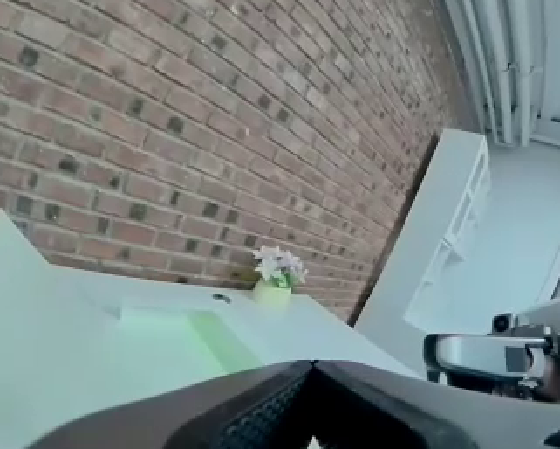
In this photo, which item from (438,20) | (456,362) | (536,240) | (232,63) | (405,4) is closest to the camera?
(456,362)

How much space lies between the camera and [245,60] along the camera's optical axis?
664 millimetres

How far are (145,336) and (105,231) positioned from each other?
11.57 inches

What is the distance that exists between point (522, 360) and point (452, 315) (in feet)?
8.12

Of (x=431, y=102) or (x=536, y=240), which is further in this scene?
(x=536, y=240)

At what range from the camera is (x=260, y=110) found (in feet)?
2.47

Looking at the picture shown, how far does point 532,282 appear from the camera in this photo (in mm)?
1680

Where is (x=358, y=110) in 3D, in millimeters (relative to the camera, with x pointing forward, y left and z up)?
(996, -312, 468)

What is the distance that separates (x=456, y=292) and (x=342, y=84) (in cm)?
216.8

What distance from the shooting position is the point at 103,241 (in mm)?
611

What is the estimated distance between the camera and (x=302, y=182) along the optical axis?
37.39 inches

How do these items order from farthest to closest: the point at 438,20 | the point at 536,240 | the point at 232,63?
the point at 536,240
the point at 438,20
the point at 232,63

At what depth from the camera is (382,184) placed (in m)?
1.29

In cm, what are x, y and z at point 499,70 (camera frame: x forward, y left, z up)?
(129.4, -147.7, 109.0)

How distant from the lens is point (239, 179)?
792mm

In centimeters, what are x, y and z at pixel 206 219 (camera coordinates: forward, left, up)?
(77.1, 21.5, 1.6)

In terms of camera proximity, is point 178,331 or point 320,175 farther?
point 320,175

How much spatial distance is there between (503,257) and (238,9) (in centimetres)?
266.1

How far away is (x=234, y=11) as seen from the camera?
591 millimetres

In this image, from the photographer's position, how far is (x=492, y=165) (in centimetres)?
213.3

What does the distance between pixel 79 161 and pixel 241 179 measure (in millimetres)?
433

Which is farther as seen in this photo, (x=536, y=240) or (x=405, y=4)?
(x=536, y=240)

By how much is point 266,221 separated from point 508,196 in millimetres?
2497
